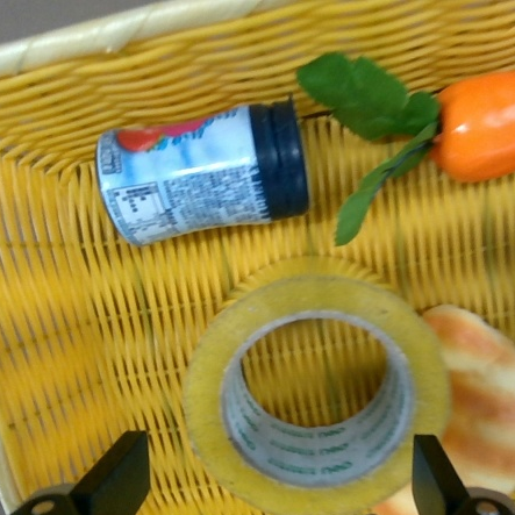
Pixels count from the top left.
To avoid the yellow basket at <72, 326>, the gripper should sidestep right.
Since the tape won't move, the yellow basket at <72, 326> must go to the right in the image to meet it.
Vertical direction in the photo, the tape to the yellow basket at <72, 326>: up.
